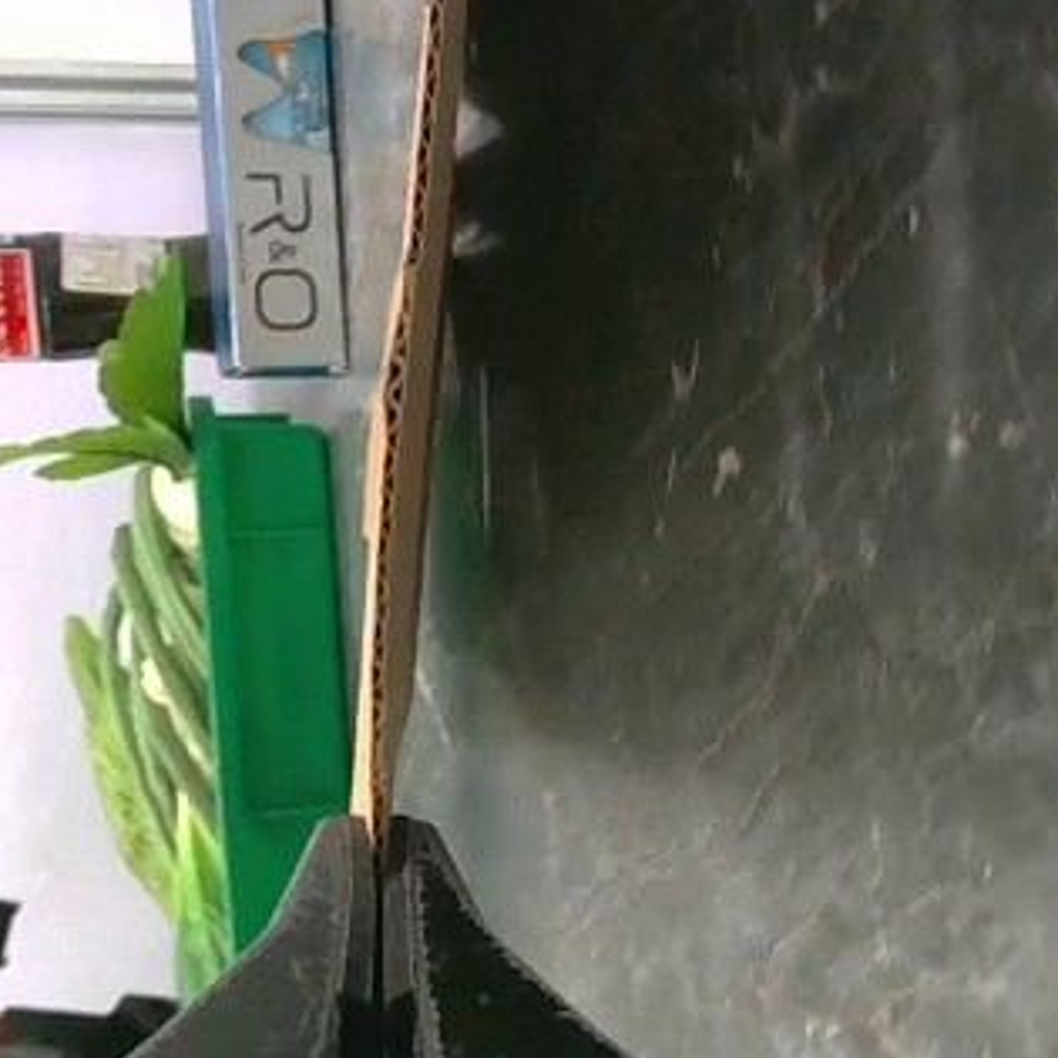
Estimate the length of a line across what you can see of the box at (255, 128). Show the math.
Actual size ≈ 5.1 cm
Edge pixels: (204, 132), (332, 124)
Apparent size = √((332 − 204)² + (132 − 124)²) = 128 px
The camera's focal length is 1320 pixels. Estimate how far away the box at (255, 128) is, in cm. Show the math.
Depth = focal length × actual size / apparent size = 1320 × 5.1 / 128 = 52.6 cm
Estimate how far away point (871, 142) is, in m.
0.191
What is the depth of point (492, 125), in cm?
34.8
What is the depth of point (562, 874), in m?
0.341
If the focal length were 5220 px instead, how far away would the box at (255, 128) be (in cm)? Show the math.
Depth = focal length × actual size / apparent size = 5220 × 5.1 / 128 = 208.0 cm
